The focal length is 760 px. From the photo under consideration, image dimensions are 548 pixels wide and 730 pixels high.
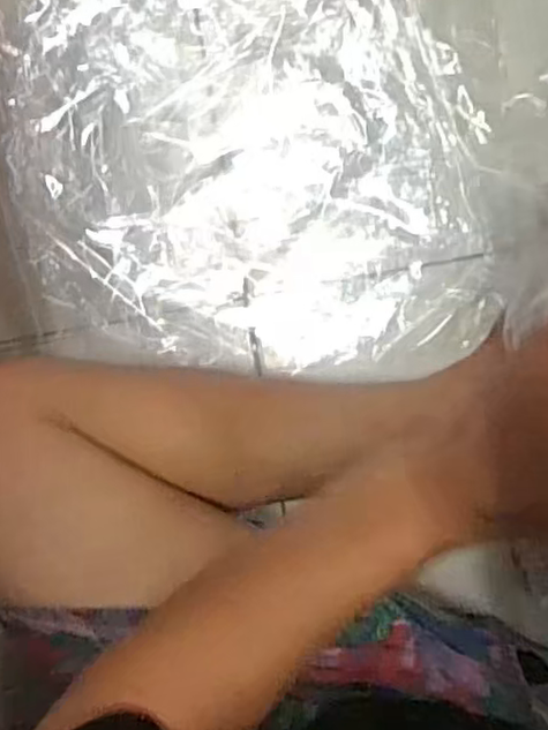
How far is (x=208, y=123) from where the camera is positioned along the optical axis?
0.571m

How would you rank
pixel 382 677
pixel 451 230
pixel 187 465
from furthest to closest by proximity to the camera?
pixel 451 230 → pixel 187 465 → pixel 382 677

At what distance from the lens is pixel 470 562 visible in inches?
22.57

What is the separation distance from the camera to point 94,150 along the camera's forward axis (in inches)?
22.52

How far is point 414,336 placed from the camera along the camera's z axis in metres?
0.567

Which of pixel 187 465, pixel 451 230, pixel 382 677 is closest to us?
pixel 382 677

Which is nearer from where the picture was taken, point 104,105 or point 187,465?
point 187,465

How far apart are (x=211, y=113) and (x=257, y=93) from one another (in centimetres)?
3.9

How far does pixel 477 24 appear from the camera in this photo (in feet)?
1.796

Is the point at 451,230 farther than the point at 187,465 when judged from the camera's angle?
Yes

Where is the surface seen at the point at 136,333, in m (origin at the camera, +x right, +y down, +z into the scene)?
(-0.104, -0.024, 0.573)

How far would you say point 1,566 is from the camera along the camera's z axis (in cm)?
45.0

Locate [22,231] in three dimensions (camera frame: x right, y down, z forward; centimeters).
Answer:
(-19.1, -10.2, 56.7)

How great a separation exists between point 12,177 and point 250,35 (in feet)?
0.698

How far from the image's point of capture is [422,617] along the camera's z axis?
49.4 centimetres

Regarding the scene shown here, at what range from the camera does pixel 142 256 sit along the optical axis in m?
0.574

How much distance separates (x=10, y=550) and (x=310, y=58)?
395mm

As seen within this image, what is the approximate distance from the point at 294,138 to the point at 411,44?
0.358 ft

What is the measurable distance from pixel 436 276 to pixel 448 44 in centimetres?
17.2

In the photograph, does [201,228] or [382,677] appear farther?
[201,228]

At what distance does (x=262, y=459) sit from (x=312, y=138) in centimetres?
24.1

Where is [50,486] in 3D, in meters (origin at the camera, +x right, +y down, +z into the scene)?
(-0.134, 0.071, 0.463)

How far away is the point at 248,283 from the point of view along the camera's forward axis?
0.578 metres
